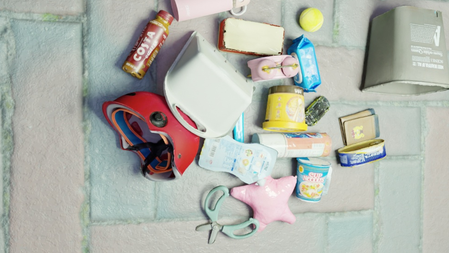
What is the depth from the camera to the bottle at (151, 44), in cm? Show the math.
Opposite edges: (167, 12), (130, 75)
True span across the line of sight ≈ 17.8 cm
Span in pixels = √((167 − 130)² + (75 − 12)²) = 73 px
Focal length ≈ 420 px
Distance from the camera = focal length × true span / span in pixels = 420 × 17.8 / 73 = 102.4 cm
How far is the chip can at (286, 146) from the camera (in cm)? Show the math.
Opposite edges: (251, 142), (331, 141)
True span across the line of sight ≈ 21.9 cm
Span in pixels = √((331 − 251)² + (142 − 141)²) = 80 px
Distance from the camera = focal length × true span / span in pixels = 420 × 21.9 / 80 = 115.0 cm
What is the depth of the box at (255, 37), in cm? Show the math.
Opposite edges: (218, 32), (283, 42)
True span across the line of sight ≈ 17.2 cm
Span in pixels = √((283 − 218)² + (42 − 32)²) = 66 px
Distance from the camera = focal length × true span / span in pixels = 420 × 17.2 / 66 = 109.5 cm
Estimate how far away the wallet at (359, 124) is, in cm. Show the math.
Opposite edges: (340, 131), (378, 121)
True span across the line of sight ≈ 11.6 cm
Span in pixels = √((378 − 340)² + (131 − 121)²) = 39 px
Distance from the camera = focal length × true span / span in pixels = 420 × 11.6 / 39 = 124.9 cm
